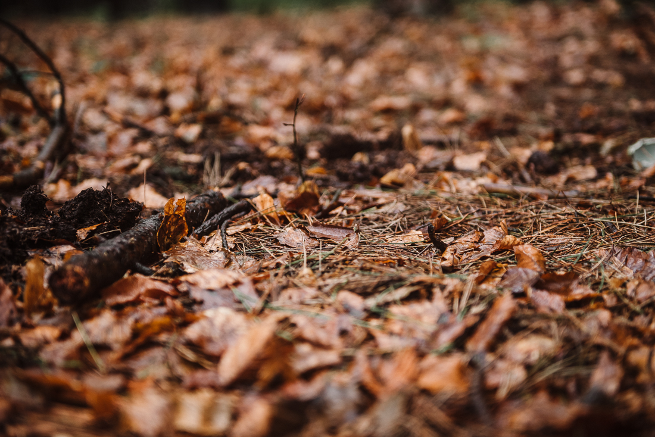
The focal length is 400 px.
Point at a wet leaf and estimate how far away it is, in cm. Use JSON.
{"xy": [492, 324], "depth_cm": 28.6}
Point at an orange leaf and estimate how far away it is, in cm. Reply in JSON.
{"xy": [172, 224], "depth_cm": 39.1}
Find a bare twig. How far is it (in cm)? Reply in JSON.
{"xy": [295, 139], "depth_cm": 44.6}
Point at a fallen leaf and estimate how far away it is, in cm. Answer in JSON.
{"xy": [136, 290], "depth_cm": 32.3}
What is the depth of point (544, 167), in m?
0.57
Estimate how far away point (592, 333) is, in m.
0.28
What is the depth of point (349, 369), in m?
0.26
